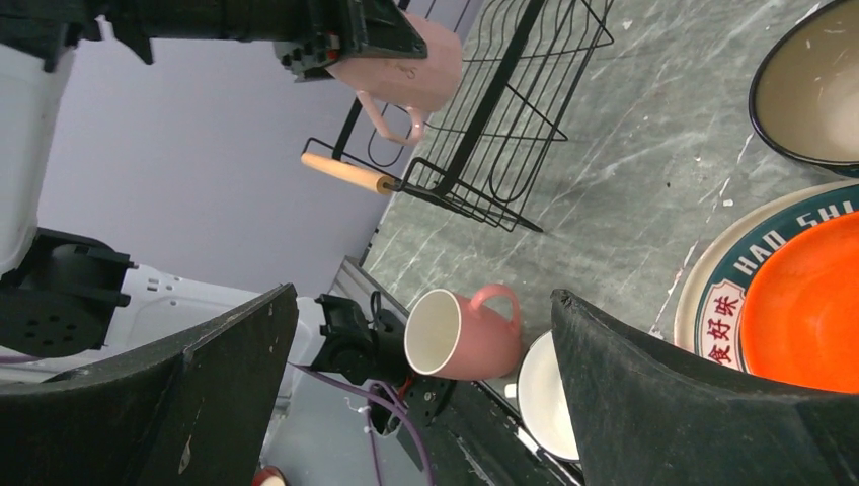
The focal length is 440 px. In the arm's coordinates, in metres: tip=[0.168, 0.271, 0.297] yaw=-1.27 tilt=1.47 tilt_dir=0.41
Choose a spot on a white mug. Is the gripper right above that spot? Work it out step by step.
White mug: at (538, 389)
Spot straight below the gripper: (736, 405)
Gap right in the image ≈ -0.136 m
Gap up in the image ≈ 0.030 m
Image right, in the arm's axes = (cos(yaw), sin(yaw)) = (cos(-1.27), sin(-1.27)) = (0.296, -0.955)
Image up, in the arm's axes = (-sin(yaw), cos(yaw)) = (0.955, 0.296)
Move = gap right × image right + gap up × image up = -0.136 × (0.296, -0.955) + 0.030 × (0.955, 0.296) = (-0.012, 0.139) m
New position = tip + move = (0.168, 0.271) + (-0.012, 0.139) = (0.156, 0.410) m
Distance to move = √((-0.012)² + 0.139²) = 0.140 m
Lined up (within 0.02 m)? 0.140 ≥ 0.02, so no
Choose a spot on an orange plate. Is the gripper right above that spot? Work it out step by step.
Orange plate: at (800, 309)
Spot straight below the gripper: (736, 405)
Gap right in the image ≈ 0.063 m
Gap up in the image ≈ 0.044 m
Image right, in the arm's axes = (cos(yaw), sin(yaw)) = (cos(-1.27), sin(-1.27)) = (0.296, -0.955)
Image up, in the arm's axes = (-sin(yaw), cos(yaw)) = (0.955, 0.296)
Move = gap right × image right + gap up × image up = 0.063 × (0.296, -0.955) + 0.044 × (0.955, 0.296) = (0.061, -0.047) m
New position = tip + move = (0.168, 0.271) + (0.061, -0.047) = (0.229, 0.224) m
Distance to move = √(0.061² + (-0.047)²) = 0.077 m
Lined up (within 0.02 m)? 0.077 ≥ 0.02, so no
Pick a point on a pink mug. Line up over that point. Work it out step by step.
Pink mug: at (463, 344)
Spot straight below the gripper: (736, 405)
Gap right in the image ≈ -0.170 m
Gap up in the image ≈ 0.065 m
Image right, in the arm's axes = (cos(yaw), sin(yaw)) = (cos(-1.27), sin(-1.27)) = (0.296, -0.955)
Image up, in the arm's axes = (-sin(yaw), cos(yaw)) = (0.955, 0.296)
Move = gap right × image right + gap up × image up = -0.170 × (0.296, -0.955) + 0.065 × (0.955, 0.296) = (0.012, 0.182) m
New position = tip + move = (0.168, 0.271) + (0.012, 0.182) = (0.180, 0.453) m
Distance to move = √(0.012² + 0.182²) = 0.182 m
Lined up already (within 0.02 m)? 0.182 ≥ 0.02, so no
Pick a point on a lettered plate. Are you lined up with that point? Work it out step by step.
Lettered plate: at (728, 263)
Spot straight below the gripper: (736, 405)
Gap right in the image ≈ 0.035 m
Gap up in the image ≈ 0.088 m
Image right, in the arm's axes = (cos(yaw), sin(yaw)) = (cos(-1.27), sin(-1.27)) = (0.296, -0.955)
Image up, in the arm's axes = (-sin(yaw), cos(yaw)) = (0.955, 0.296)
Move = gap right × image right + gap up × image up = 0.035 × (0.296, -0.955) + 0.088 × (0.955, 0.296) = (0.094, -0.007) m
New position = tip + move = (0.168, 0.271) + (0.094, -0.007) = (0.262, 0.264) m
Distance to move = √(0.094² + (-0.007)²) = 0.094 m
Lined up (within 0.02 m)? 0.094 ≥ 0.02, so no
